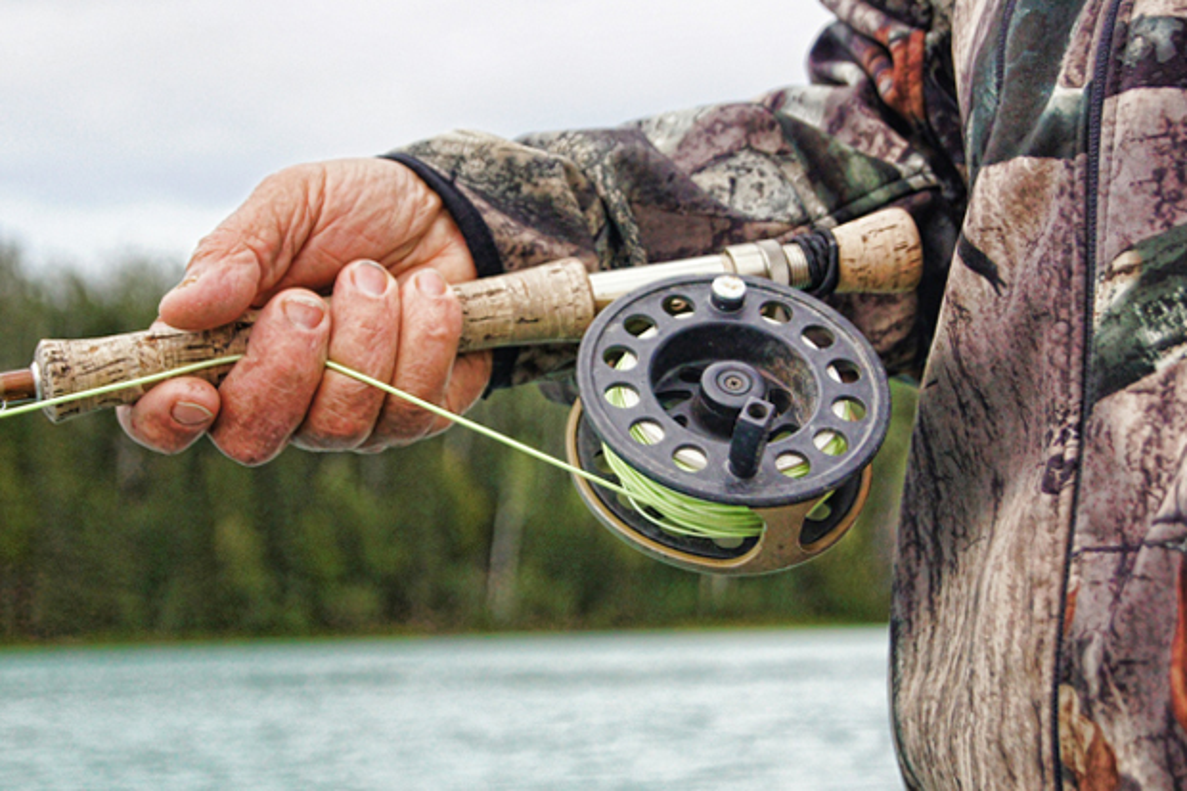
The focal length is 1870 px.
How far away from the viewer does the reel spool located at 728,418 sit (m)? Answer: approximately 0.545 meters
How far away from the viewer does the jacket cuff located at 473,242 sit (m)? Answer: approximately 0.635 meters
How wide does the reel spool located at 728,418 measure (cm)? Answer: approximately 9.2 centimeters
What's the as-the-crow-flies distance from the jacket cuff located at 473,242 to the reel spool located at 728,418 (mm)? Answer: approximately 134 millimeters
